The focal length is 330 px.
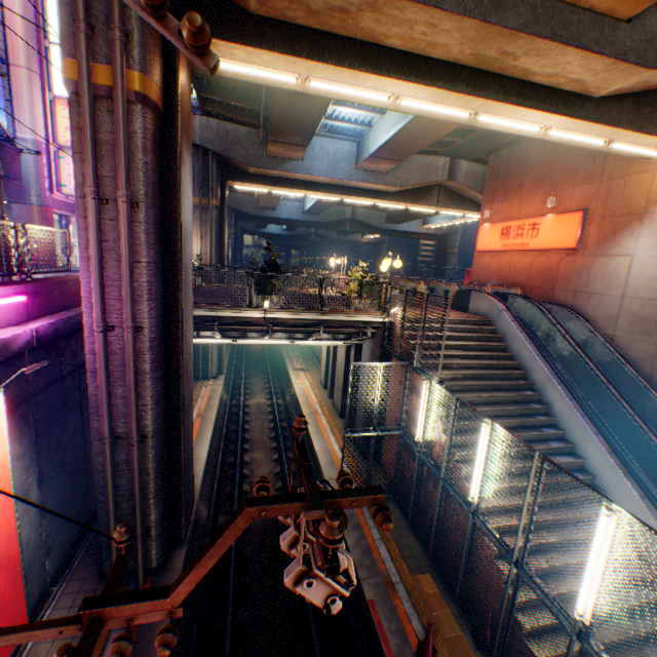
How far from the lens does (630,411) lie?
10.2m

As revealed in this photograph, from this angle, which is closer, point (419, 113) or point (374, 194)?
point (419, 113)

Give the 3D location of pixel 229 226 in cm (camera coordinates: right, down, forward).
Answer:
(-1212, -1250, 4019)

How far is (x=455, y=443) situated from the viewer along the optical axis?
8273 mm

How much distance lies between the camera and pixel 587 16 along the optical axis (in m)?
7.27

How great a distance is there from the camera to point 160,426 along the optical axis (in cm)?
782

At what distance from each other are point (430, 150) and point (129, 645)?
2383 centimetres

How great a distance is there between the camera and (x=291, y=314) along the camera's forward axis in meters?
11.8

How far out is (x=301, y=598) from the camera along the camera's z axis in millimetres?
8961

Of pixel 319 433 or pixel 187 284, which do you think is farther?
pixel 319 433

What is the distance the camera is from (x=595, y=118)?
30.9 feet

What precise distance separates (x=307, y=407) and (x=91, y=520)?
1065 centimetres

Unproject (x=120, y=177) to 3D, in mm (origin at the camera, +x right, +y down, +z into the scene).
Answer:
(-3893, -2836, 6152)

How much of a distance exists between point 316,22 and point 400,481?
12770 mm

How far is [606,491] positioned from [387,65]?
12.3m

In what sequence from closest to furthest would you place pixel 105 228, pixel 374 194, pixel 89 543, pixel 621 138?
pixel 105 228 → pixel 89 543 → pixel 621 138 → pixel 374 194

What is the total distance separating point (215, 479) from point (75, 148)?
12158mm

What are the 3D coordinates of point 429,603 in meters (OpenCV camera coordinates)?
(2.47, 6.71, 8.03)

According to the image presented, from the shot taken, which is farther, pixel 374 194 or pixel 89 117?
pixel 374 194

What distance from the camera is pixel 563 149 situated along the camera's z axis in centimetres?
1508

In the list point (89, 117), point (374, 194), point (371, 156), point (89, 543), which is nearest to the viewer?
point (89, 117)

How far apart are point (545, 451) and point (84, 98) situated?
1348 cm

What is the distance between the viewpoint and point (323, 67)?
7.68 metres
